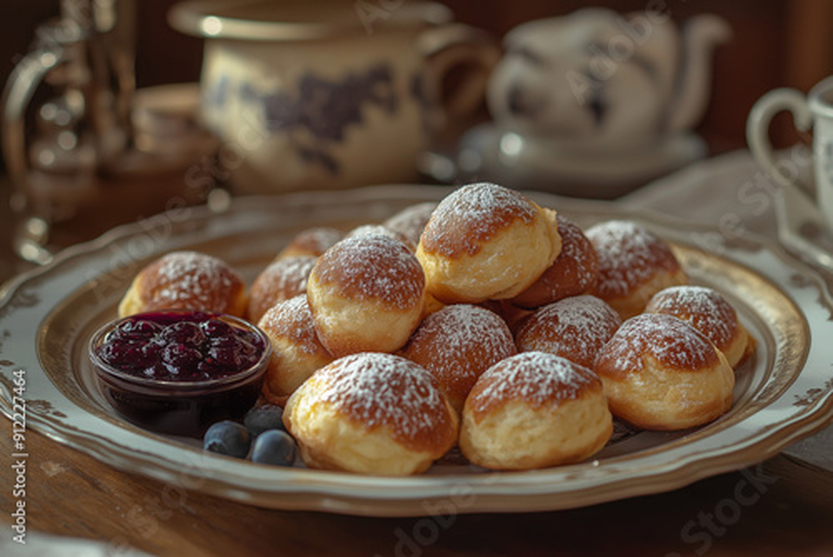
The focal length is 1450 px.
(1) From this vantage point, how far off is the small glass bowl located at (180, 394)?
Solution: The small glass bowl located at (180, 394) sits about 62.6 cm away.
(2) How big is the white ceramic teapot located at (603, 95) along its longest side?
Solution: Around 17.7 cm, longest side.
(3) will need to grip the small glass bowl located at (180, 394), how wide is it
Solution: Roughly 7.1 cm.
